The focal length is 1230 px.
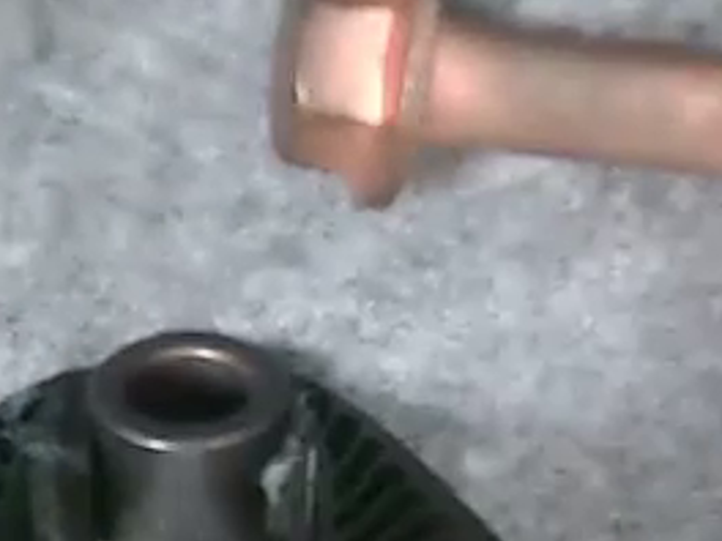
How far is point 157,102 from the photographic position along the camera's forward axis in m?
0.10

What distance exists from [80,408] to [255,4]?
4.0 cm

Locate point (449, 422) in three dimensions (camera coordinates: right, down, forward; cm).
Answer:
(0.9, 1.5, 12.3)

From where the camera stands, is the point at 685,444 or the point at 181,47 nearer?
the point at 181,47

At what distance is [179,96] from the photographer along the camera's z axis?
4.13 inches

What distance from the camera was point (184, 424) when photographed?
10.5 centimetres

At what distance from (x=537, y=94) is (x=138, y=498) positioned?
0.159 ft

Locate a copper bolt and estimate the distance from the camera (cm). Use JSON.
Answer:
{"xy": [616, 105], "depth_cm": 9.7}

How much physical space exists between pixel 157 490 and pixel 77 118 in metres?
0.03

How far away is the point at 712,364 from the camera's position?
0.395 feet

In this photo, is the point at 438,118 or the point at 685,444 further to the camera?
the point at 685,444

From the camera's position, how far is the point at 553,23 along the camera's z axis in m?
0.10

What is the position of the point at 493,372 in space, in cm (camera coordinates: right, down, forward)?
(1.3, 1.0, 12.0)

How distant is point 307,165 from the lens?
0.313ft

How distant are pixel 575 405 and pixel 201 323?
0.04m

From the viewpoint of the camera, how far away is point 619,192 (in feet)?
0.36

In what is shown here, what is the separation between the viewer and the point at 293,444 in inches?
4.33

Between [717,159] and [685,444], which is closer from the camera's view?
[717,159]
